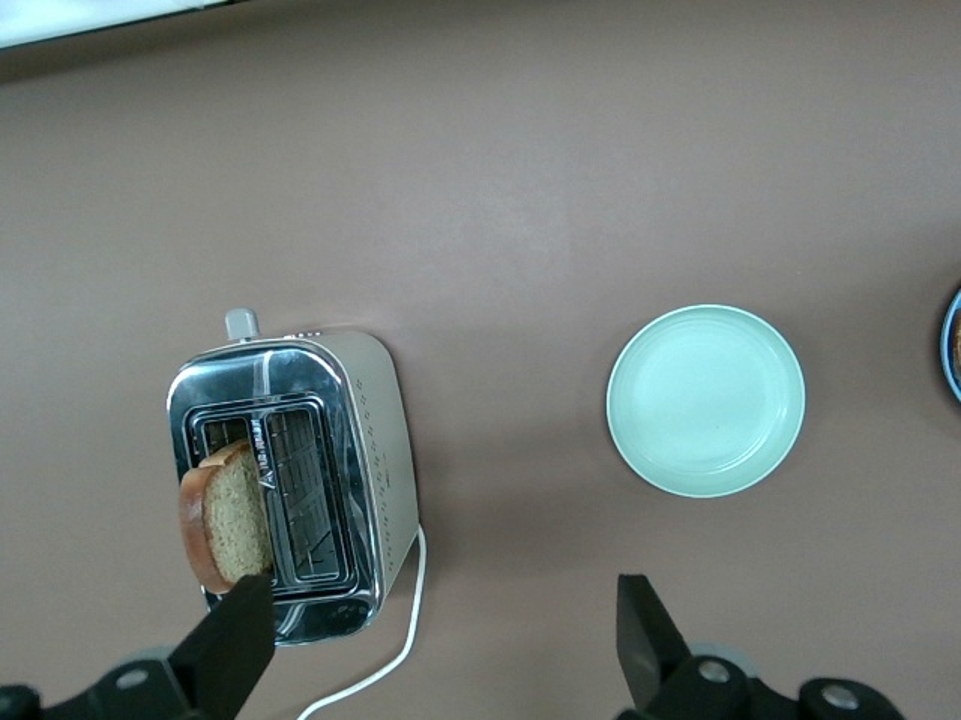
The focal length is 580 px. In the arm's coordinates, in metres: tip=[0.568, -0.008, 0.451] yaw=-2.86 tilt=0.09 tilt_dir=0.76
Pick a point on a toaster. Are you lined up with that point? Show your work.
Toaster: at (311, 398)
Going straight down, the gripper lands at: (509, 369)
Error right in the image: about -0.145 m
Error up in the image: about 0.003 m
Image right, in the arm's axes = (cos(yaw), sin(yaw)) = (cos(-2.86), sin(-2.86)) = (-0.961, -0.278)
Image up, in the arm's axes = (-sin(yaw), cos(yaw)) = (0.278, -0.961)
Move = error right * image right + error up * image up = -0.145 * (-0.961, -0.278) + 0.003 * (0.278, -0.961) = (0.140, 0.037) m
New position = tip + move = (0.568, -0.008) + (0.140, 0.037) = (0.708, 0.029) m
Distance to move = sqrt(0.140^2 + 0.037^2) = 0.145 m
Lined up (within 0.02 m)? 0.145 >= 0.02, so no
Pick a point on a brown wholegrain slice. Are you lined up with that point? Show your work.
Brown wholegrain slice: at (225, 531)
Going straight down, the gripper lands at: (509, 369)
Error right in the image: about -0.206 m
Error up in the image: about -0.092 m
Image right, in the arm's axes = (cos(yaw), sin(yaw)) = (cos(-2.86), sin(-2.86)) = (-0.961, -0.278)
Image up, in the arm's axes = (-sin(yaw), cos(yaw)) = (0.278, -0.961)
Move = error right * image right + error up * image up = -0.206 * (-0.961, -0.278) + (-0.092) * (0.278, -0.961) = (0.172, 0.146) m
New position = tip + move = (0.568, -0.008) + (0.172, 0.146) = (0.740, 0.138) m
Distance to move = sqrt(0.172^2 + 0.146^2) = 0.226 m
Lined up (within 0.02 m)? 0.226 >= 0.02, so no
